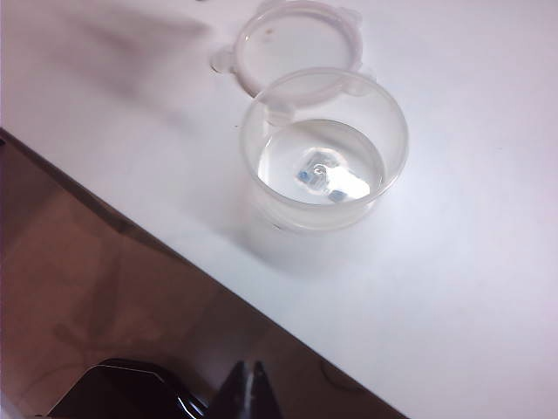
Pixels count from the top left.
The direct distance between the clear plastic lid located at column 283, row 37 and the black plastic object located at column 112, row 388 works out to 92.4 centimeters.
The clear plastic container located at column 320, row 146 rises 8.0 centimeters from the table.
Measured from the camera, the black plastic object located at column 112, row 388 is 99.0 centimeters away.
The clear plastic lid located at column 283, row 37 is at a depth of 51.4 centimeters.
